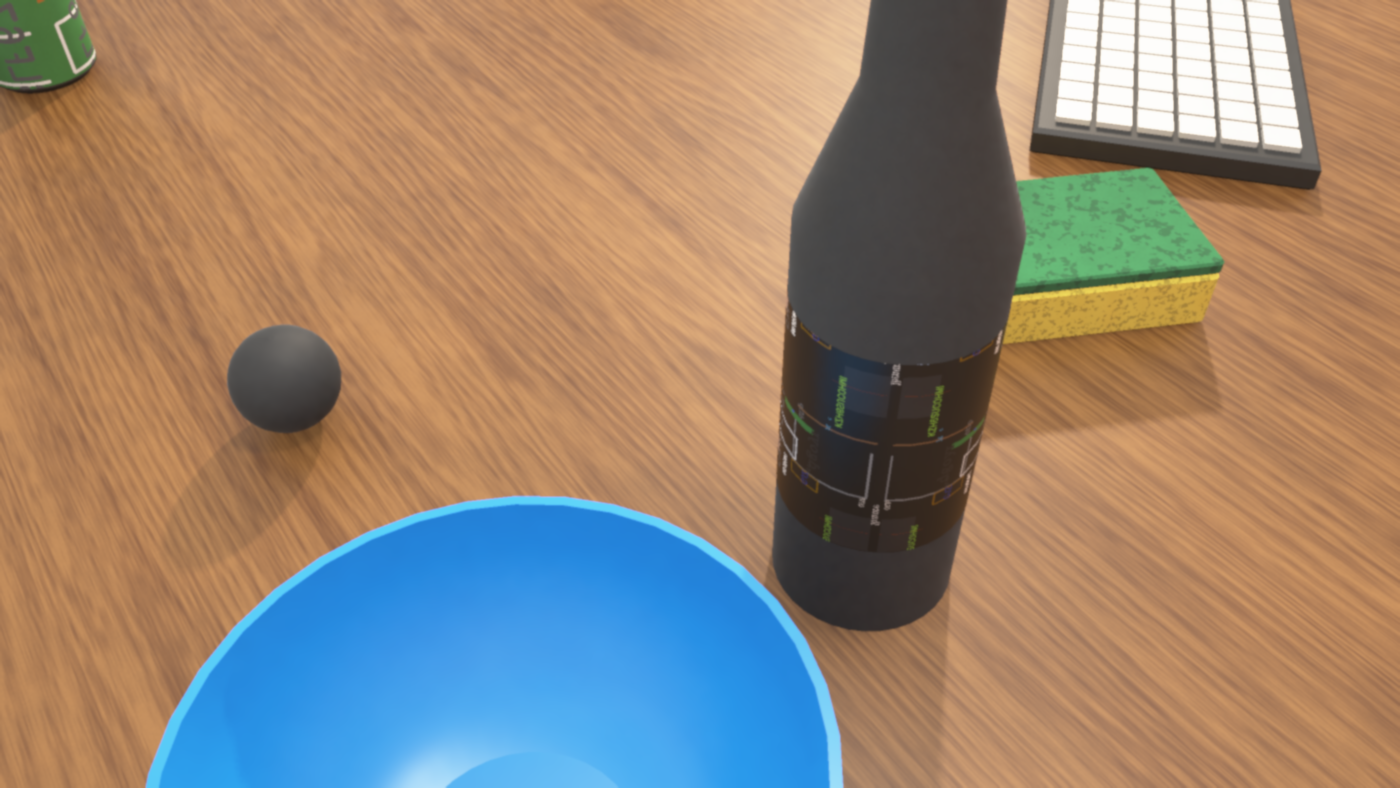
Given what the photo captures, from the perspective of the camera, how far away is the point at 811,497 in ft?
1.15

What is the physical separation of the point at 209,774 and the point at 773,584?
0.587 feet

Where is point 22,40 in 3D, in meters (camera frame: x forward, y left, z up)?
(0.607, 0.342, 0.179)

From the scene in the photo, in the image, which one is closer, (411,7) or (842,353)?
(842,353)

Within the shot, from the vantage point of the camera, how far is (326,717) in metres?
0.33

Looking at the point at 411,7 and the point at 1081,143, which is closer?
the point at 1081,143

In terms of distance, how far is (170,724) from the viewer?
29.2cm

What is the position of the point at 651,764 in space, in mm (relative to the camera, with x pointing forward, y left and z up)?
(343, 14, -106)

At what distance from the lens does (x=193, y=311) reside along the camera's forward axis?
0.50 m

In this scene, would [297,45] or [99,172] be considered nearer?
[99,172]

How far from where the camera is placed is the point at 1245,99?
58.7cm

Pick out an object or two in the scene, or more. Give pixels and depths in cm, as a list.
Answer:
- sponge [1108, 257]: 47.2 cm

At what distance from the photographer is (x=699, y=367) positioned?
1.554ft

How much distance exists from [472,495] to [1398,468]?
0.33m

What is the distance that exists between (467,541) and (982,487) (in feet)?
0.61

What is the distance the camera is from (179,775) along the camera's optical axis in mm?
289

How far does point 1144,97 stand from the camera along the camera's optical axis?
0.59 m

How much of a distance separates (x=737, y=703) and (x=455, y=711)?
0.279 ft
